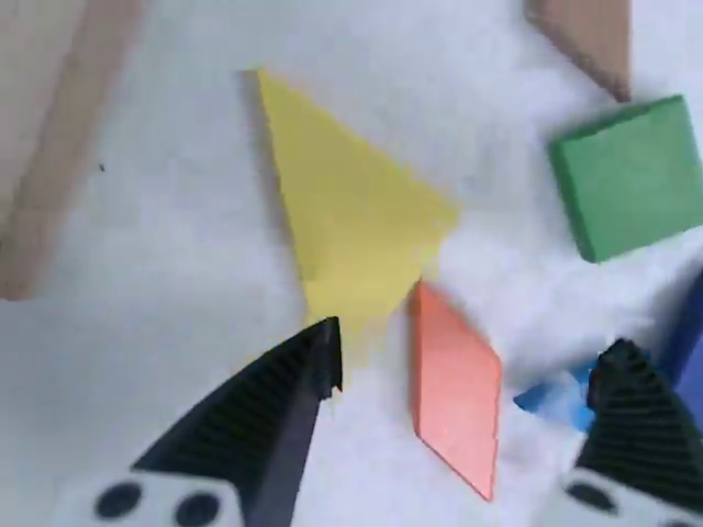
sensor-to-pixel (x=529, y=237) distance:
5.7 inches.
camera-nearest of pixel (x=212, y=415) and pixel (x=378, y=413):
Pixel (x=212, y=415).
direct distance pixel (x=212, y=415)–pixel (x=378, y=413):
2.9 inches.
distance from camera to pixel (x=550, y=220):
5.7 inches.
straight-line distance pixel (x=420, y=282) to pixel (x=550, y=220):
1.7 inches.
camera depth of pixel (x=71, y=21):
5.1 inches.
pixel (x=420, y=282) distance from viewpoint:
5.7 inches.
